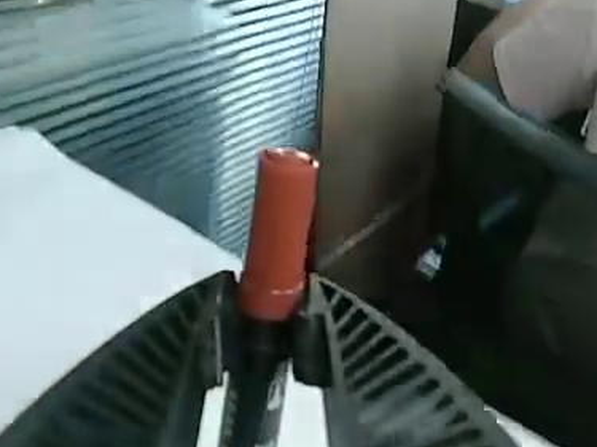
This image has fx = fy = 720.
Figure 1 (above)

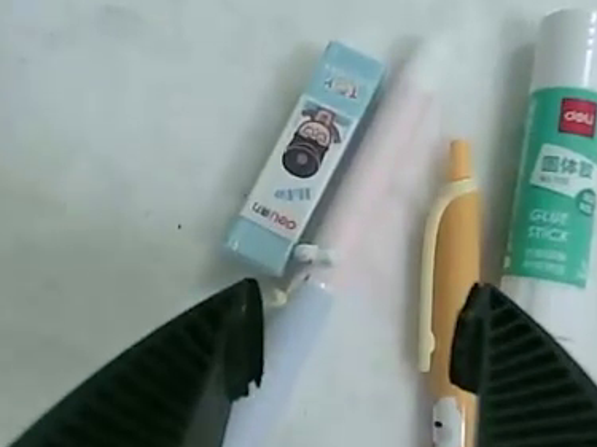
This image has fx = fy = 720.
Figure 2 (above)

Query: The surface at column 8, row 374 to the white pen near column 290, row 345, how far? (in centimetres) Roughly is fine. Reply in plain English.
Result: About 7 centimetres.
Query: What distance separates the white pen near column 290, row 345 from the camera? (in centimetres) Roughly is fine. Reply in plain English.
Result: Estimated at 18 centimetres.
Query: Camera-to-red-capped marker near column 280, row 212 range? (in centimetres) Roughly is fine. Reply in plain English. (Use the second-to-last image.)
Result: It's 13 centimetres away.
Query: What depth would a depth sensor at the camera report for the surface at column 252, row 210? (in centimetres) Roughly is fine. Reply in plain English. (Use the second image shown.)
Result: About 18 centimetres from the camera.
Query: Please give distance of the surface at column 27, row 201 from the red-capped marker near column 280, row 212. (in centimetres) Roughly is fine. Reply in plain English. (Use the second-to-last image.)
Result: Just about 60 centimetres.
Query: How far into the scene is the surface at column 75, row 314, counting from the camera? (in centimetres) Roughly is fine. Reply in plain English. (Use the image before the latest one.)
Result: 57 centimetres or so.
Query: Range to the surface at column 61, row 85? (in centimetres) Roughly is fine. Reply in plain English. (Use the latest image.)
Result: About 20 centimetres.
